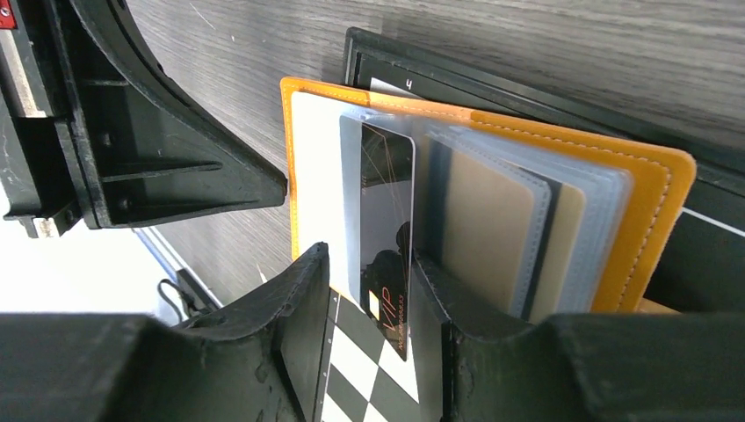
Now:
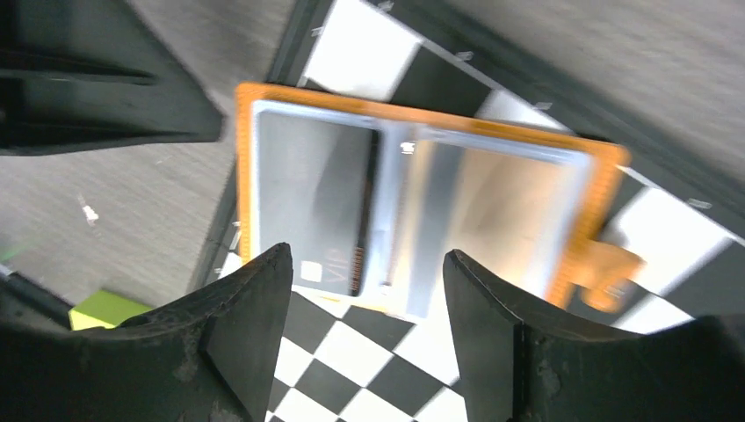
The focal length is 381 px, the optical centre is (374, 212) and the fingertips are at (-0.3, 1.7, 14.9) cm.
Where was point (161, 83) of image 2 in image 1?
[224, 166]
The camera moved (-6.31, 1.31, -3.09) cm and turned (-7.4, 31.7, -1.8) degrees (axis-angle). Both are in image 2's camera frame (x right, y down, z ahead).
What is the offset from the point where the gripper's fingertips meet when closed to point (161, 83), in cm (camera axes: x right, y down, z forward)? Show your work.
Match in image 1: (224, 166)
Lens distortion: small
Without the rotation = (224, 166) rotated by (7.4, -31.7, 1.8) degrees = (-146, 60)
Disparity in x = -146 - 161 = -307 px
Pixels from centre = -146 - 374 = -520 px
Depth = (focal length * move right - pixels from centre * move ahead) / disparity = (381 * (-6.31) - (-520) * (-3.09)) / (-307) = (-2404.11 - 1606.8) / (-307) = -4010.91 / (-307) = 13.1 cm
Right of the camera = (x - centre x) * depth / focal length = (161 - 374) * 13.1 / 381 = -7.3 cm
Down from the camera = (y - centre y) * depth / focal length = (83 - 212) * 13.1 / 381 = -4.4 cm
From the fingertips = (right, down, depth) - fingertips = (-7.3, -4.4, 13.1) - (-0.3, 1.7, 14.9) = (-7.0, -6.1, -1.8) cm
Between the fingers? no
